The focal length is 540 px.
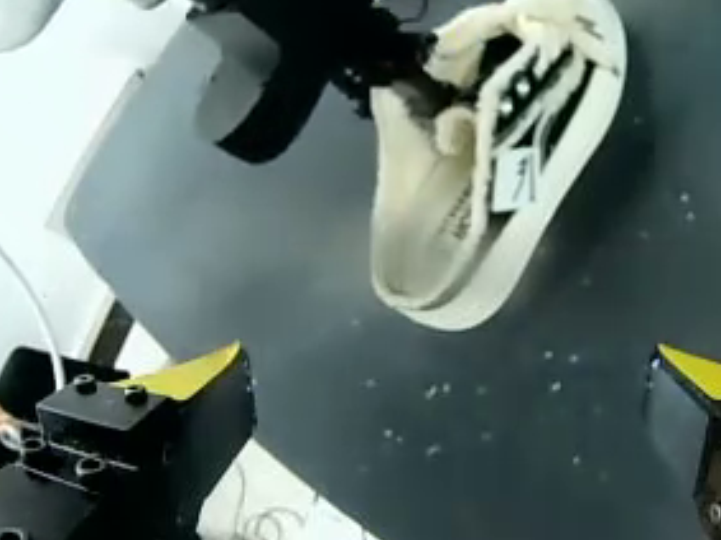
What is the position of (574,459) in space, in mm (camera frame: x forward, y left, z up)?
(262, -109, -107)

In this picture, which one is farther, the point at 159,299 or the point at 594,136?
the point at 159,299

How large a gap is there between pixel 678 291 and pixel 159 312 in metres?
0.440

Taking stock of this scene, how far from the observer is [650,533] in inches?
8.91

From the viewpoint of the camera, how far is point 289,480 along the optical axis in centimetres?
123.9

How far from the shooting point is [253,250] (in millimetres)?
451

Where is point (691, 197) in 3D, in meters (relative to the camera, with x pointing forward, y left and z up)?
(0.269, -0.191, 0.037)

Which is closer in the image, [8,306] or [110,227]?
[110,227]

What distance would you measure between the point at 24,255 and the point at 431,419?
5.243 ft

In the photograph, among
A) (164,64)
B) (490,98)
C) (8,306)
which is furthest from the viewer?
(8,306)

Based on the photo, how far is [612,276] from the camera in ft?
0.929

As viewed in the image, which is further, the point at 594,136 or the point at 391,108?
the point at 391,108

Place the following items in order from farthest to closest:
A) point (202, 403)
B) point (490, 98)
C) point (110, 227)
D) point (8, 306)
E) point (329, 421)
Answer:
point (8, 306)
point (110, 227)
point (329, 421)
point (490, 98)
point (202, 403)

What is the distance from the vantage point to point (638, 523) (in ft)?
0.760

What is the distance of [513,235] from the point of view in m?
0.276

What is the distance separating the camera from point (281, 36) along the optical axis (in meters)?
0.224

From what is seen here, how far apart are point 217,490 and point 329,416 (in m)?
1.169

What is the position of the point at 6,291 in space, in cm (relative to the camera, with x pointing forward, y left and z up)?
(144.7, 112.8, -12.4)

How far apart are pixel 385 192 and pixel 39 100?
1472mm

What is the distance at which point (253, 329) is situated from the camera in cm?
42.1

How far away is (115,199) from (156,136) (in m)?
0.096

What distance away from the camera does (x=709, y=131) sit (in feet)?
0.892

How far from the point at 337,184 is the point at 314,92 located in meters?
0.179
